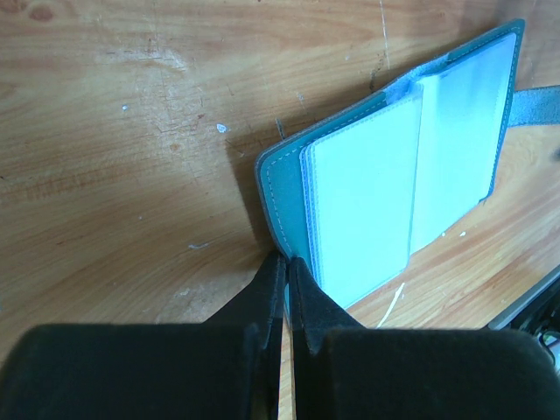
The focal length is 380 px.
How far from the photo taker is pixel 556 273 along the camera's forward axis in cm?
43.9

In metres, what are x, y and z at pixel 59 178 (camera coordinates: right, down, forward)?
(-0.055, -0.008, 0.095)

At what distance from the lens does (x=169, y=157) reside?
0.360 feet

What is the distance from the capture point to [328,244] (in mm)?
148

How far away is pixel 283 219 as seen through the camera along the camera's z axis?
0.423 feet

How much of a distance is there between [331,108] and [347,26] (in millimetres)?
27

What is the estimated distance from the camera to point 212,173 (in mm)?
120

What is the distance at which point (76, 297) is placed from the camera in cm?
11.0

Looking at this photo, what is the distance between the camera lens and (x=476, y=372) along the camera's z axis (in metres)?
0.031

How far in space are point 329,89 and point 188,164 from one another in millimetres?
57

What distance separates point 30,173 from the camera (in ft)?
0.300

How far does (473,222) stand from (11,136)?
0.830ft

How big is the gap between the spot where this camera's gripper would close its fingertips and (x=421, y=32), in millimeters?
105

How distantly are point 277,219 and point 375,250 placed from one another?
2.55 inches

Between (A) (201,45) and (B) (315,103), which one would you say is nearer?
(A) (201,45)

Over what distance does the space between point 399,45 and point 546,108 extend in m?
0.102

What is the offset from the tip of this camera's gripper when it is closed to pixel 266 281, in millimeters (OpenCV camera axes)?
(-7, 1, -39)

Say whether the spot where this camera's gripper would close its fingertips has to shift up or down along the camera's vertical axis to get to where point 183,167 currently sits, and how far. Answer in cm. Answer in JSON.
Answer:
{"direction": "up", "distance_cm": 3.3}

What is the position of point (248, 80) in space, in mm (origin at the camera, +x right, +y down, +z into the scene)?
(-10, -39, 114)

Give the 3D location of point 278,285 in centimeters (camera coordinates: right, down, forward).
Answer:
(0.0, 2.2, 11.0)

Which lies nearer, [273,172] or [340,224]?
[273,172]

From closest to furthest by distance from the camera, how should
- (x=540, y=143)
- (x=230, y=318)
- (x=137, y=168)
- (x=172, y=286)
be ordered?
(x=230, y=318), (x=137, y=168), (x=172, y=286), (x=540, y=143)

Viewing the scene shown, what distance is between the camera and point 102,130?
97 millimetres

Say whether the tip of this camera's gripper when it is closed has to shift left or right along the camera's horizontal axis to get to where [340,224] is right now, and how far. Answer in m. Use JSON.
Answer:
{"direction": "right", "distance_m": 0.021}

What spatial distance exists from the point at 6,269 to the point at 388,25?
0.470ft

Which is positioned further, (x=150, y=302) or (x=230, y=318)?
(x=150, y=302)

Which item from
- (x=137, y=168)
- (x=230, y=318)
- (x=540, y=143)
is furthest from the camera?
(x=540, y=143)
